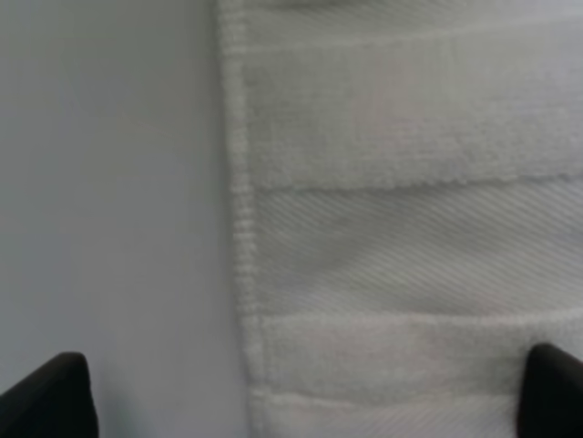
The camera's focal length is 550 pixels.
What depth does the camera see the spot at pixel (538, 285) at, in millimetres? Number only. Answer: 123
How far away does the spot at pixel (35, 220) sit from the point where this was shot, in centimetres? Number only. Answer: 13.1
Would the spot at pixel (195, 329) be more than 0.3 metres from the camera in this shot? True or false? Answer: false
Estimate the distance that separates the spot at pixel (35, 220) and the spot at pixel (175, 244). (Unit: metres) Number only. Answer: 0.033
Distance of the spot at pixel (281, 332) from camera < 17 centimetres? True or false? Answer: true
